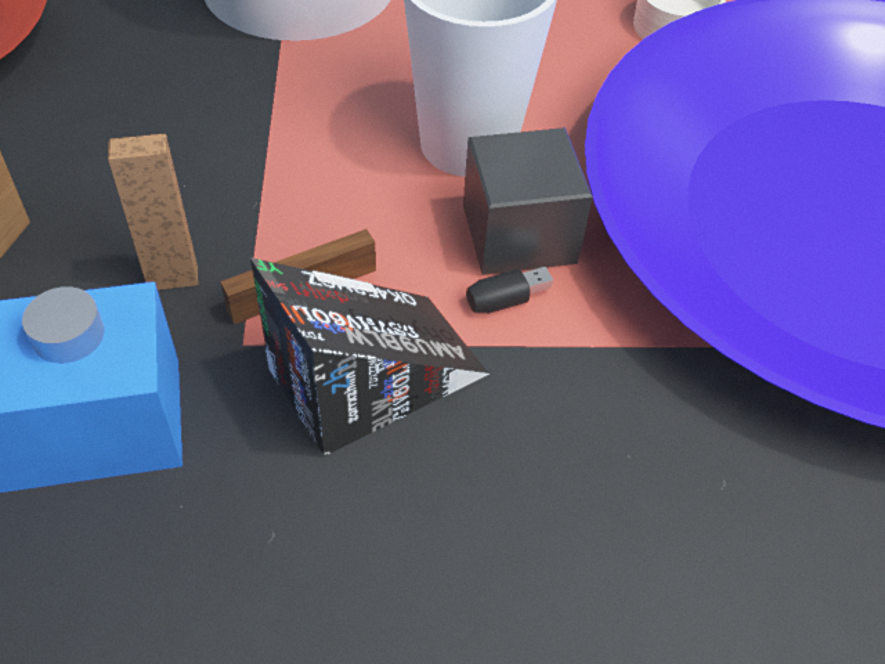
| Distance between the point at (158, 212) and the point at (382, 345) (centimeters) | 10.9 |
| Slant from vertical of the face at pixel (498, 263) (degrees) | 0 |
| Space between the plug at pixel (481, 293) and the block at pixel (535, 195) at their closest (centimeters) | 0.6 |
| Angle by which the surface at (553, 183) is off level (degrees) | 0 |
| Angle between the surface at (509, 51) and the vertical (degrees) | 6 |
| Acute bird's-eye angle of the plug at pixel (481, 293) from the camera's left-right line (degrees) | 21 |
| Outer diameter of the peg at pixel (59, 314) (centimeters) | 2.5 |
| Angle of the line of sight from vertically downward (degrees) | 38 |
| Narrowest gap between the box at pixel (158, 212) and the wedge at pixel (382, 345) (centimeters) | 5.7 |
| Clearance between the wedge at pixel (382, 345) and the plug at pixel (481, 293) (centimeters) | 1.1 |
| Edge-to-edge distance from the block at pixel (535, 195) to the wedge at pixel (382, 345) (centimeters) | 2.6 |
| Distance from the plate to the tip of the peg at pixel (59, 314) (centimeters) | 1.2 |
